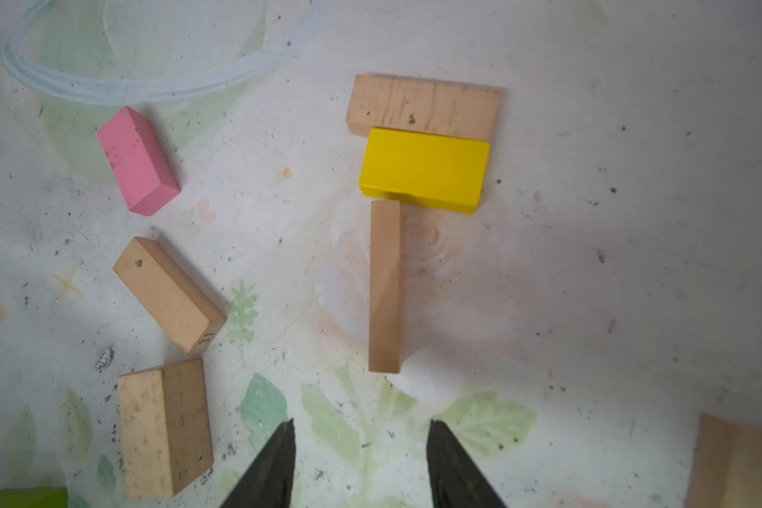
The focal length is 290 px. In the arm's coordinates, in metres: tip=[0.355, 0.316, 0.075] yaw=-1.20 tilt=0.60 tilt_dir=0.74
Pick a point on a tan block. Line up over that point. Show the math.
Tan block: at (184, 312)
Where the gripper would land: (386, 384)
Gap right in the image ≈ -0.113 m
Gap up in the image ≈ 0.035 m
Image right, in the arm's axes = (cos(yaw), sin(yaw)) = (cos(-1.20), sin(-1.20)) = (0.362, -0.932)
Image up, in the arm's axes = (-sin(yaw), cos(yaw)) = (0.932, 0.362)
Move = gap right · image right + gap up · image up = -0.113 · (0.362, -0.932) + 0.035 · (0.932, 0.362) = (-0.008, 0.118) m
Target = tip + move = (0.355, 0.316) + (-0.008, 0.118) = (0.347, 0.434) m
Length of the move = √((-0.008)² + 0.118²) = 0.118 m
Lined up before the move (within 0.02 m)? 0.118 ≥ 0.02, so no
